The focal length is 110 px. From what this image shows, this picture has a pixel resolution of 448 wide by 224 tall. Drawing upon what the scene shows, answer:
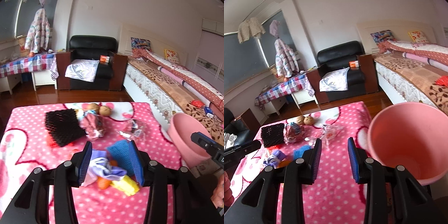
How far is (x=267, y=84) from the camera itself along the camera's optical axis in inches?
79.10

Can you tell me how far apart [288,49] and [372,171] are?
2.064 meters

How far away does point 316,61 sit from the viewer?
184.9 cm

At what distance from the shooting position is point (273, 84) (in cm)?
188.9

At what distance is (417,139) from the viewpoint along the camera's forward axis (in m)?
0.267

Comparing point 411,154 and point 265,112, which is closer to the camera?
point 411,154

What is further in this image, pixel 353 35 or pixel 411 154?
pixel 353 35

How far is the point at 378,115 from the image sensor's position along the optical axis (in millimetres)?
246

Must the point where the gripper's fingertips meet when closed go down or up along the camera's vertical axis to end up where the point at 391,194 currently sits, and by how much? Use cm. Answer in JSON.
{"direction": "down", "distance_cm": 2.2}

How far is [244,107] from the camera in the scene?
4.638 ft

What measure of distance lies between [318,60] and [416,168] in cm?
196.1

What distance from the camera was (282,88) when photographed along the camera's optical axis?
5.039ft

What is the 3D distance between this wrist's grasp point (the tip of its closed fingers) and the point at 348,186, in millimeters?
107

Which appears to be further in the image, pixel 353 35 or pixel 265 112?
pixel 265 112

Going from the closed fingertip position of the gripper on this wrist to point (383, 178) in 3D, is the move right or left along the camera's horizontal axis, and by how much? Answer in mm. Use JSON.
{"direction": "right", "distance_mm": 33}

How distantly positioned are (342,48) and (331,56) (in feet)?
0.789

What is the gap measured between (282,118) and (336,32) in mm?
1875

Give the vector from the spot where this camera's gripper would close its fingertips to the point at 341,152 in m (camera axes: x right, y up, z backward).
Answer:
(0.014, -0.056, -0.107)

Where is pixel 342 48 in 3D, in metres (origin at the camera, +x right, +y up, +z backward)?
(0.108, 1.097, -1.591)

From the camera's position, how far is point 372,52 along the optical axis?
1.556 metres

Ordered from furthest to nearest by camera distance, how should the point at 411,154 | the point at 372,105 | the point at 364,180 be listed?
the point at 372,105 > the point at 411,154 > the point at 364,180

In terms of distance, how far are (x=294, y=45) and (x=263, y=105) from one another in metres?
1.374

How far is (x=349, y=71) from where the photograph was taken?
1.364 metres

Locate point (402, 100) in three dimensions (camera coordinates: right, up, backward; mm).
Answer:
(492, 88, -679)

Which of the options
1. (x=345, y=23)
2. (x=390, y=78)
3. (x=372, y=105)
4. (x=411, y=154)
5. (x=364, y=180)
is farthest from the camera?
(x=345, y=23)

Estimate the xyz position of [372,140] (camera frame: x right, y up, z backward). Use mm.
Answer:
(72, -56, -197)

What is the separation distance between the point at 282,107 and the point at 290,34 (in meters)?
1.601
